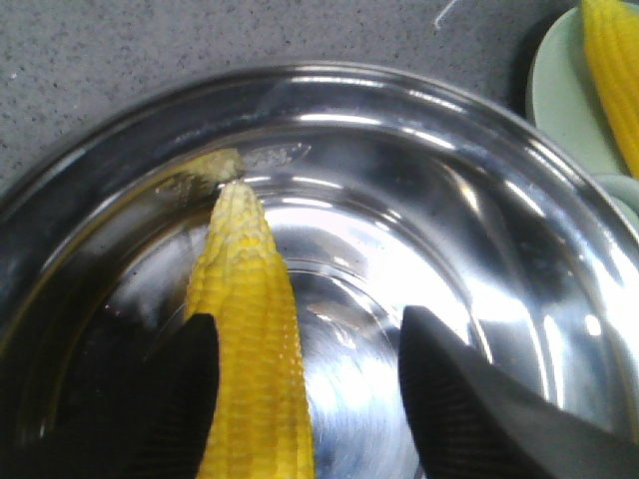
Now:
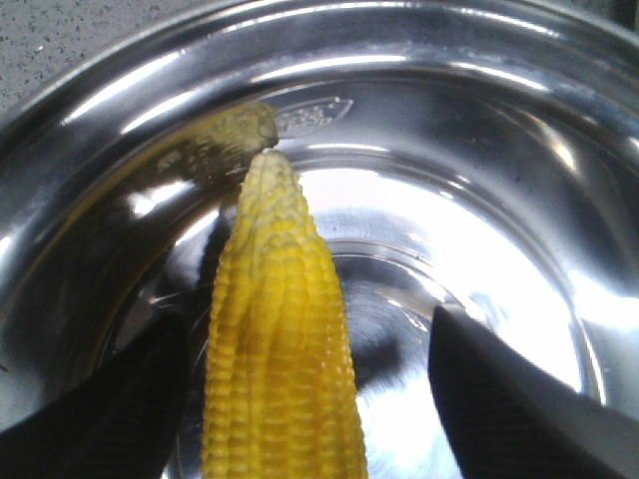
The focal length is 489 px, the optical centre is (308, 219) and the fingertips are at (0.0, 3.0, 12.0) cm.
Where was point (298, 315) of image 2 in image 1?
[262, 315]
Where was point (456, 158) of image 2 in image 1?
[386, 193]
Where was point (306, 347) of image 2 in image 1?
[267, 342]
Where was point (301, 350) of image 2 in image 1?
[263, 344]
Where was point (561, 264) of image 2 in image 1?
[464, 281]
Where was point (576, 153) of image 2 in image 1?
[476, 195]
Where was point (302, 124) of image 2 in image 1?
[268, 161]
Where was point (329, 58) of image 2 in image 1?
[297, 115]
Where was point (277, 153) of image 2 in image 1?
[244, 183]
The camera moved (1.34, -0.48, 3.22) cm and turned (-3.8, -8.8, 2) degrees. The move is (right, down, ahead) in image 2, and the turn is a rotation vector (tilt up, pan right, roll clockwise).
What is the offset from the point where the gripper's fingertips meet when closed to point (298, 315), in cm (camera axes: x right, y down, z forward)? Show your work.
In image 1: (262, 315)
Lens distortion: small
Without the rotation = (262, 315) rotated by (3.8, 8.8, -2) degrees = (340, 282)
Disparity in x = 340 - 298 = 42 px
Pixels from centre = 340 - 308 = 32 px
Depth = (focal length · move right - pixels from centre · move ahead) / disparity = (489 · 1.34 - 32 · 3.22) / 42 = (655.26 - 103.04) / 42 = 552.22 / 42 = 13.1 cm
Right of the camera = (x - centre x) · depth / focal length = (298 - 308) · 13.1 / 489 = -0.3 cm
Down from the camera = (y - centre y) · depth / focal length = (315 - 219) · 13.1 / 489 = 2.6 cm
From the fingertips = (right, down, depth) - fingertips = (-0.3, 2.6, 13.1) - (0.0, 3.0, 12.0) = (-0.3, -0.4, 1.1) cm
Between the fingers? maybe
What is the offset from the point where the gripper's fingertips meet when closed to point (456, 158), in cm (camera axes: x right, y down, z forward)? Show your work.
In image 1: (386, 193)
Lens distortion: small
Without the rotation = (386, 193) rotated by (3.8, 8.8, -2) degrees = (465, 154)
Disparity in x = 465 - 456 = 9 px, too small to triangulate
Estimated depth ≈ 15.2 cm
Right of the camera = (x - centre x) · depth / focal length = (456 - 308) · 15.2 / 489 = 4.6 cm
Down from the camera = (y - centre y) · depth / focal length = (158 - 219) · 15.2 / 489 = -1.9 cm
From the fingertips = (right, down, depth) - fingertips = (4.6, -1.9, 15.2) - (0.0, 3.0, 12.0) = (4.6, -4.9, 3.2) cm
Between the fingers? no
